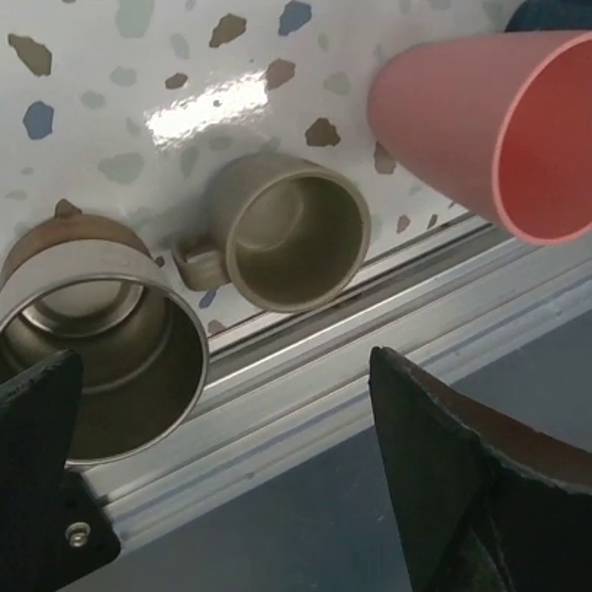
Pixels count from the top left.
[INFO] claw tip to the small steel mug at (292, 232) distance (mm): 143
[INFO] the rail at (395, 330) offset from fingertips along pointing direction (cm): 12
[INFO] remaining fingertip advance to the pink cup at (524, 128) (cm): 13
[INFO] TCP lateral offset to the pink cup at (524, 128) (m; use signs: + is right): 0.13
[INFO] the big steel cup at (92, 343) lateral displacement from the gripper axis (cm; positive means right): -7
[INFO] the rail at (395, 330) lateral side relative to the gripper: right
